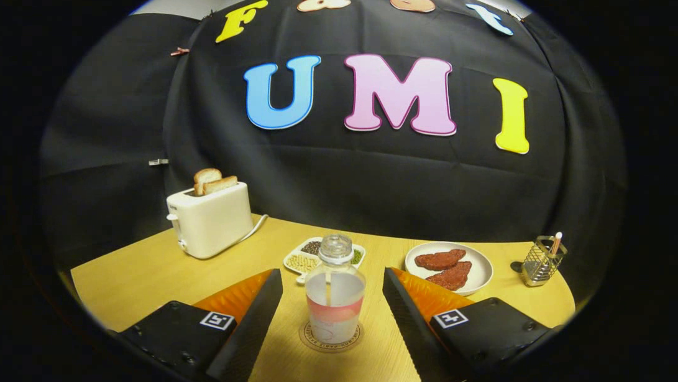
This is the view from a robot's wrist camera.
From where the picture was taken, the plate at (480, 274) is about 31 cm away.
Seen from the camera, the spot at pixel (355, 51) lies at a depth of 52 cm.
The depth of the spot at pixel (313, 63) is 56 cm.
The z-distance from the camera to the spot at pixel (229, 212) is 45 cm.
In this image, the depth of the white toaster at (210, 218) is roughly 39 cm.
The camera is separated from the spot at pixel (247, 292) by 10 cm.
